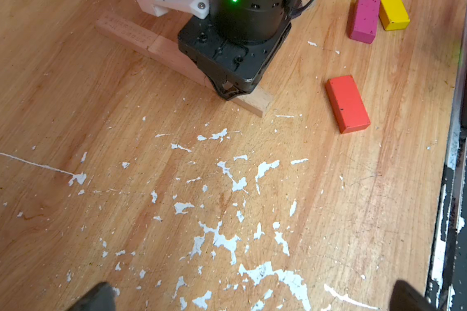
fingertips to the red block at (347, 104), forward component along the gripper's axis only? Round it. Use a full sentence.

The approach-axis offset between the TCP and the red block at (347, 104) is 23 cm.

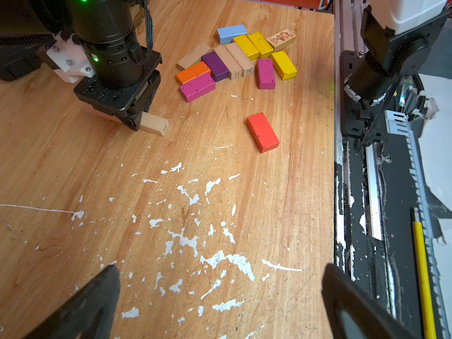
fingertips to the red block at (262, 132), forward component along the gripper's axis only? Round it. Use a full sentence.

The approach-axis offset between the TCP and the red block at (262, 132) is 25 cm.

